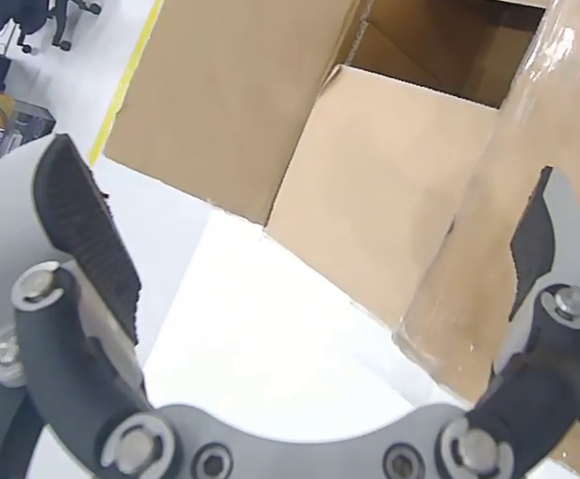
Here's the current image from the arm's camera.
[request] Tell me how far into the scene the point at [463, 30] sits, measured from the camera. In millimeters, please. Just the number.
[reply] 307
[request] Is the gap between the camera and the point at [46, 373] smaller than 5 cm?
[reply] No.
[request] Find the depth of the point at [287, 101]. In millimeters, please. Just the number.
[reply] 270
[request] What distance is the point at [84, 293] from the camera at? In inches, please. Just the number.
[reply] 3.4
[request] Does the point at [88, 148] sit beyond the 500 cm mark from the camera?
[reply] No.
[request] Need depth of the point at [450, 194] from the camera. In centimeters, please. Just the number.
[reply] 21.2
